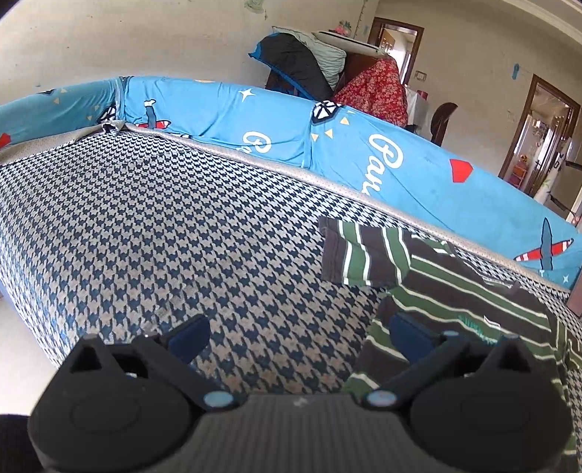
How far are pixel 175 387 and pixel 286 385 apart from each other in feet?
0.60

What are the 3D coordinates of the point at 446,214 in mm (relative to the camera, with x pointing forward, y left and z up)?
(538, -340, 52)

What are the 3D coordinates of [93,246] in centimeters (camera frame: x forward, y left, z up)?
(30.6, 26.8, -1.0)

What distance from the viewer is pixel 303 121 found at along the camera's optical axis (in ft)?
1.95

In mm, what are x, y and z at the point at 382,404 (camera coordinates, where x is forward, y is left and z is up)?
(55, -22, -40)

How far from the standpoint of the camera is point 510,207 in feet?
1.59

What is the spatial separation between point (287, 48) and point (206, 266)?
4.917ft

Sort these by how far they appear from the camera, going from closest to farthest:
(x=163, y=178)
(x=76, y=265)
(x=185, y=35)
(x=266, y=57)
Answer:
(x=76, y=265) < (x=163, y=178) < (x=185, y=35) < (x=266, y=57)

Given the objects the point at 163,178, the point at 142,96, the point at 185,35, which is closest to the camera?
the point at 163,178

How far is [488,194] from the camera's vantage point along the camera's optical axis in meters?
0.50

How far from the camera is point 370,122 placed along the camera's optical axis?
0.57m

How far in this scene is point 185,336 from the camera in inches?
4.18

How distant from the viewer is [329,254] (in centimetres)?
38.5

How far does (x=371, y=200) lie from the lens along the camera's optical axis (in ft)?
1.87

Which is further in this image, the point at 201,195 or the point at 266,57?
the point at 266,57

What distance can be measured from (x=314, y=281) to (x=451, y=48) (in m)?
4.26

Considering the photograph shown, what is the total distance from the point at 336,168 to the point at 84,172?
552mm

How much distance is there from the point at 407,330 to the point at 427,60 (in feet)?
14.30

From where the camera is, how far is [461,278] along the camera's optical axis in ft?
1.29

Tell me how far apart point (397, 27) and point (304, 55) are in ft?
10.68

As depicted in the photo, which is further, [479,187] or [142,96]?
[142,96]

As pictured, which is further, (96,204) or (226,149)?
(226,149)

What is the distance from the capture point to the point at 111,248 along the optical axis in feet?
1.02
